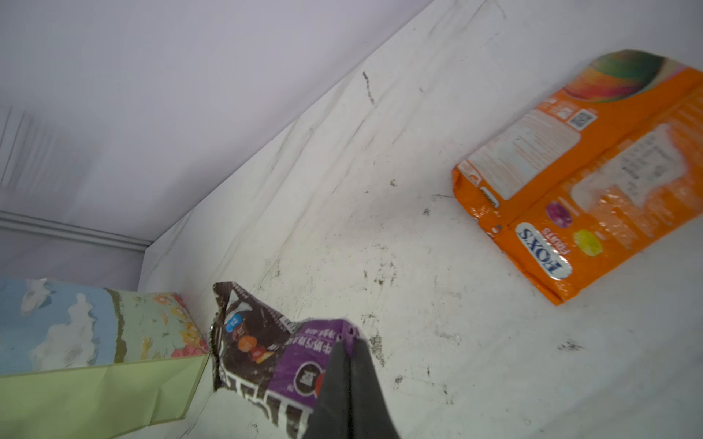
Tell me how far it is between point (199, 100) and point (460, 322). (in centimetres) Tell me briefly.
From point (199, 100) to point (460, 322) it is 50.7 centimetres.
Could you estimate how far point (460, 322) is from the camera? (in centimetres) Tell me briefly.
Looking through the camera, point (460, 322) is about 21.6 centimetres away.
Say the depth of point (199, 100). (in centimetres) Tell me briefly.
The range from the camera to point (199, 100) is 43.8 centimetres.
Camera distance of point (148, 318)? (in centimetres) Tell me briefly.
The range from the camera to point (148, 318) is 39.9 centimetres.
